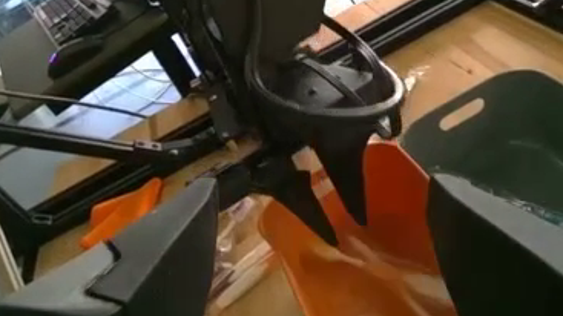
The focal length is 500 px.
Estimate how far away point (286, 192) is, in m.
0.344
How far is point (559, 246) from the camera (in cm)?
7.1
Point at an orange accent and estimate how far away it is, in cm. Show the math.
Location: (115, 213)
Edges: (91, 227), (162, 192)
Size in the image = √((162 - 91)² + (227 - 192)²) = 79 px
Actual size ≈ 10.2 cm
Depth = focal length × actual size / size in the image = 500 × 10.2 / 79 = 64.6 cm
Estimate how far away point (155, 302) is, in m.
0.067
